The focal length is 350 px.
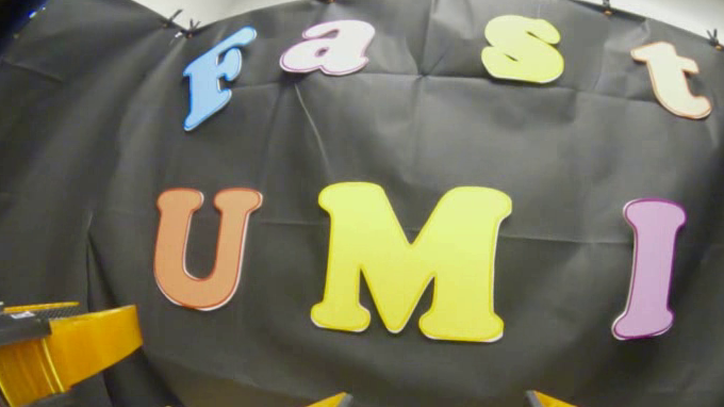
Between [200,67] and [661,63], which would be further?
[200,67]

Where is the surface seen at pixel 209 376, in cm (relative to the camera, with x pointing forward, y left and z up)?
(62.2, 37.4, -40.8)

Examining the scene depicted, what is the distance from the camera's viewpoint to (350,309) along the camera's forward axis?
612 millimetres

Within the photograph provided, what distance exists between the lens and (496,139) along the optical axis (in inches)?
25.46

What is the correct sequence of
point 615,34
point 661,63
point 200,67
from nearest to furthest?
1. point 661,63
2. point 615,34
3. point 200,67

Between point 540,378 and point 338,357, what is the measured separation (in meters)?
0.396

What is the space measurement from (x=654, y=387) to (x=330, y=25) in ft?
4.280

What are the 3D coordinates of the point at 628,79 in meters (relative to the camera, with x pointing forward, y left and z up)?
(0.612, -0.627, 0.403)

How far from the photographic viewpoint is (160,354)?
0.655 m

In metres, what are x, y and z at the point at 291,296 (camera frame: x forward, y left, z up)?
(0.648, 0.148, -0.203)

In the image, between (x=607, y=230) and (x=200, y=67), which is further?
(x=200, y=67)

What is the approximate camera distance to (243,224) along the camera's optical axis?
2.303ft

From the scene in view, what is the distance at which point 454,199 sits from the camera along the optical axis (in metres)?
0.622

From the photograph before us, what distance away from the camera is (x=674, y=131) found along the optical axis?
537 millimetres

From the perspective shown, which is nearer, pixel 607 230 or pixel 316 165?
pixel 607 230

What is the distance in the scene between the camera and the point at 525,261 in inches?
21.84

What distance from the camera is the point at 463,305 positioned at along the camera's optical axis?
559 millimetres

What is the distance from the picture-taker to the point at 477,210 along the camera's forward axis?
0.605m

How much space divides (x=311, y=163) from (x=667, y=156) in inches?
31.16

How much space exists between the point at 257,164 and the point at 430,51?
0.500 meters

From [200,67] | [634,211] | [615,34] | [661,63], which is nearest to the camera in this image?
[634,211]

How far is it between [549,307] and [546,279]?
6.0cm

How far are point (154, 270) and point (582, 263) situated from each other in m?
0.963
